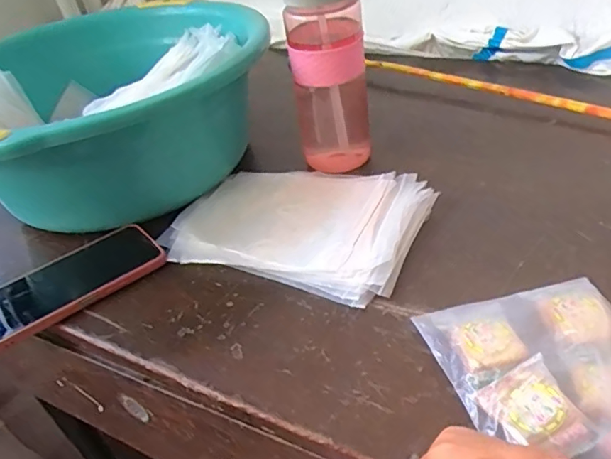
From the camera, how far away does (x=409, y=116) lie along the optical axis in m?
0.664

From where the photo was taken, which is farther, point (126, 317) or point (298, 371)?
point (126, 317)

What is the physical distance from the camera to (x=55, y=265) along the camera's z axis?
46.8 centimetres

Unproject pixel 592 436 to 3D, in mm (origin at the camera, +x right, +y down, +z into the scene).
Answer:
(155, 112, 277)

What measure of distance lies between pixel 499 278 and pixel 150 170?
0.344 m

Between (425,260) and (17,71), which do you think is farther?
(17,71)

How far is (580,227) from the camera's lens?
0.441m

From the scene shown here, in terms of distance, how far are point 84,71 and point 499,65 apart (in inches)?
23.21

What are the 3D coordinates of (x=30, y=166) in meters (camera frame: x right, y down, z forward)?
(-0.219, -0.050, 0.408)

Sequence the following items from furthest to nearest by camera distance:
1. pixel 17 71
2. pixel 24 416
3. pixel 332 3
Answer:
pixel 24 416, pixel 17 71, pixel 332 3

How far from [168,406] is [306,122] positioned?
1.037 ft

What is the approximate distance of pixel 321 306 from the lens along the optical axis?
409 millimetres

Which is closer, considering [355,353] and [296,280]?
[355,353]

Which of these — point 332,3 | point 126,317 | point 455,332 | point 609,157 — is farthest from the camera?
point 609,157

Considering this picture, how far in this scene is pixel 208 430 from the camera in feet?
1.267

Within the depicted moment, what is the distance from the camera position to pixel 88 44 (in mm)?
642

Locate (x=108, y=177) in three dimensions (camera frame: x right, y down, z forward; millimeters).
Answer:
(-187, -49, 486)

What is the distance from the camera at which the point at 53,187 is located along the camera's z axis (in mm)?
458

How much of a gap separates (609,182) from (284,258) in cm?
31.5

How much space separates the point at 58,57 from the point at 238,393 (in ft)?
1.702

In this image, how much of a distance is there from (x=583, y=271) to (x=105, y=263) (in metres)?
0.413

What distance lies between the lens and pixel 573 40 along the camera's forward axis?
0.673 m

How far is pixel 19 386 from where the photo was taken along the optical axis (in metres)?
0.933
